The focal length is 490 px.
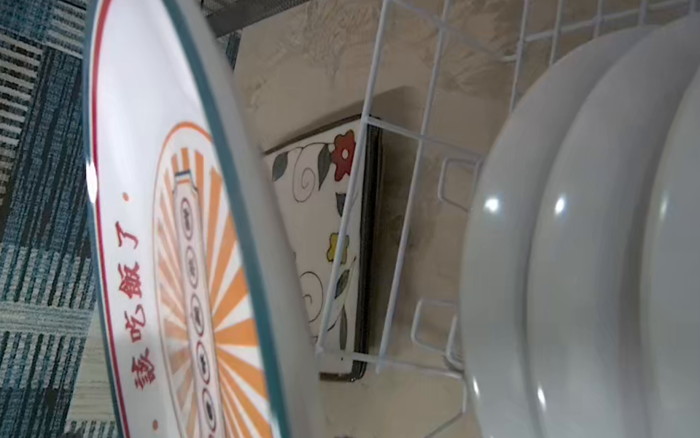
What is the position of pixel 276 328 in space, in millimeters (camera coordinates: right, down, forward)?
(-10, 13, 66)

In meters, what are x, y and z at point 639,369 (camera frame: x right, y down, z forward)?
(0.074, 0.036, 0.134)

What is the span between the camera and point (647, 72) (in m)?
0.14

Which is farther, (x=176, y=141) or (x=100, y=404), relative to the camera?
(x=100, y=404)

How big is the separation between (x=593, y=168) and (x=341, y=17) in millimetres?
467

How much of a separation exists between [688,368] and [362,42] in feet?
1.48

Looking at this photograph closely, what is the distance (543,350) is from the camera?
0.15m

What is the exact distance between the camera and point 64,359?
26.41 inches

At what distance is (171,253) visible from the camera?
0.16m

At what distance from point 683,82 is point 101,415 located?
79.0cm

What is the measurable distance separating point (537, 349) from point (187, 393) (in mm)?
114

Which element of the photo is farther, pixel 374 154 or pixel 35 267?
pixel 35 267

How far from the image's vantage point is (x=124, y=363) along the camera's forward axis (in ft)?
0.70

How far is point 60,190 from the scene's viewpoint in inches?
25.66

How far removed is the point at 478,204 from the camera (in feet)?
0.54

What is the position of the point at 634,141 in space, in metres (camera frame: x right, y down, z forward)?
(0.077, -0.020, 0.139)

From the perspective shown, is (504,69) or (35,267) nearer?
(504,69)

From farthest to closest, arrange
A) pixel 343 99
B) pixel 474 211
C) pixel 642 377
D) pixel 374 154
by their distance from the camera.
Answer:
1. pixel 343 99
2. pixel 374 154
3. pixel 474 211
4. pixel 642 377

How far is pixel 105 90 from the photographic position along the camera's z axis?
0.17m

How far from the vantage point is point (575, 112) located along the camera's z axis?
0.15 m

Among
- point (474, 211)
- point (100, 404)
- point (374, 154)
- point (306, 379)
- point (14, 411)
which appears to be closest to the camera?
point (306, 379)

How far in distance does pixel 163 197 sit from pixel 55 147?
0.60 meters

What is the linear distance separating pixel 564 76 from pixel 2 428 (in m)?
0.76
